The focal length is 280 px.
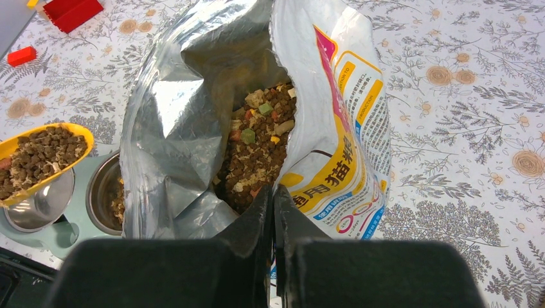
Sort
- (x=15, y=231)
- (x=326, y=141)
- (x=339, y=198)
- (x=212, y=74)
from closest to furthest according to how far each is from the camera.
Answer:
(x=326, y=141) < (x=339, y=198) < (x=212, y=74) < (x=15, y=231)

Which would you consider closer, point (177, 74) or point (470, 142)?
point (177, 74)

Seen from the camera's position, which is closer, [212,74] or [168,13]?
[212,74]

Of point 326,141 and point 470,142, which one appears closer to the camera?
point 326,141

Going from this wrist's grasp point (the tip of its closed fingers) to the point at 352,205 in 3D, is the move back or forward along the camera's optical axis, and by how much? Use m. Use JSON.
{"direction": "forward", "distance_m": 0.062}

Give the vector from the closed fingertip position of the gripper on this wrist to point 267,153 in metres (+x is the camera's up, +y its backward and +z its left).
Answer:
(0.023, -0.166, 0.008)

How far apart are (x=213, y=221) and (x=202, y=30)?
14.3cm

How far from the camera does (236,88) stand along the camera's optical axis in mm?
290

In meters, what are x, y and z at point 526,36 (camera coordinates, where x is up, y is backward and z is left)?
(0.204, -0.466, -0.424)

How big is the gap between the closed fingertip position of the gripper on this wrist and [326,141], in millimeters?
41

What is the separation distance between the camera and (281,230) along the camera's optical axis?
0.088 metres

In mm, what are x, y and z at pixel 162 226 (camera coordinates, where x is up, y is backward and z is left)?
(-45, -178, 72)

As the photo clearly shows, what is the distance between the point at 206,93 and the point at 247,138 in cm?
8.6

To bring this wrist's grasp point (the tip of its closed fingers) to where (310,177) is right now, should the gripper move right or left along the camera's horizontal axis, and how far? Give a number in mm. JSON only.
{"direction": "right", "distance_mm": 22}

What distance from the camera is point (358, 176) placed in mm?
191

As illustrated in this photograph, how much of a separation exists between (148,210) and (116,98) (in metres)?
0.434

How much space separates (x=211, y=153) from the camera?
0.243 meters

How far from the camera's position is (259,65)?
0.283m

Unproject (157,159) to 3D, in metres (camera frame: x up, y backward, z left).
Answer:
(-0.002, -0.196, 0.084)

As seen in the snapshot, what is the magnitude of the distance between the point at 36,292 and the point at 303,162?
485mm

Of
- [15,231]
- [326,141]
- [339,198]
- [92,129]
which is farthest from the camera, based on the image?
[92,129]

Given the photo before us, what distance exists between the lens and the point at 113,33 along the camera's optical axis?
1.905 ft

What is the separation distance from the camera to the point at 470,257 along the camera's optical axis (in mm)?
359

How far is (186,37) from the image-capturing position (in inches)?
7.87

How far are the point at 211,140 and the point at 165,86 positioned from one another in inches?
2.31

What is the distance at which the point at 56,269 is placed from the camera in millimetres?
415

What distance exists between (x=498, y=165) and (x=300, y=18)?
0.389 m
